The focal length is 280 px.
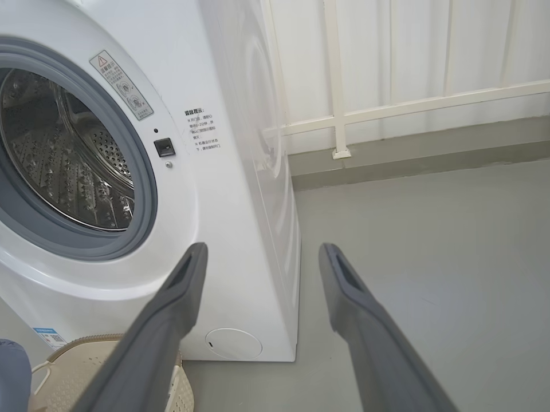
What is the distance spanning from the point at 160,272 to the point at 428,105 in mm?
1092

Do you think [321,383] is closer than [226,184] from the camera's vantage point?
No

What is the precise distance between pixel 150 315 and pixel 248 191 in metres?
0.280

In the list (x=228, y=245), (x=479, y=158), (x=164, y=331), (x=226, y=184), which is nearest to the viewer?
(x=164, y=331)

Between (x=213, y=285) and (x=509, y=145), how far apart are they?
1.114 meters

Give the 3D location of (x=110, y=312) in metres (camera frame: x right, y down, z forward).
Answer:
(-0.307, 0.199, 0.508)

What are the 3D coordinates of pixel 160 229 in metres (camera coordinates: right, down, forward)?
(-0.170, 0.036, 0.415)

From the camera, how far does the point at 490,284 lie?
0.627m

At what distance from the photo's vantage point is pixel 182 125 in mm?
307

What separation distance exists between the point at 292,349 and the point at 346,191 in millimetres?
703

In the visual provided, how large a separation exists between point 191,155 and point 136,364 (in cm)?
29.2

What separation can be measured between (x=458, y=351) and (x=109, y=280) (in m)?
0.634

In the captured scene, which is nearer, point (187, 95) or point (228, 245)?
point (187, 95)

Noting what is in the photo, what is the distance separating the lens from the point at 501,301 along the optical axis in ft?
1.925

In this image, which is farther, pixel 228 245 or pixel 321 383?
pixel 321 383

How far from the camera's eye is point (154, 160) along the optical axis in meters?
0.354

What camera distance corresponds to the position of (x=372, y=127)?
1.237 m

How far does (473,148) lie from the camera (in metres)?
1.042

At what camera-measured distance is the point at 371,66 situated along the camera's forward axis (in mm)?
1067

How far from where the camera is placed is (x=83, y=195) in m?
0.606

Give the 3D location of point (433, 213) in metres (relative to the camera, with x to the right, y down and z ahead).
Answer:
(0.471, 0.023, 0.880)

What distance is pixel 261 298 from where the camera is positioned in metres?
0.445

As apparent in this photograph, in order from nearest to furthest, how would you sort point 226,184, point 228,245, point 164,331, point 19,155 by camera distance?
1. point 164,331
2. point 226,184
3. point 228,245
4. point 19,155
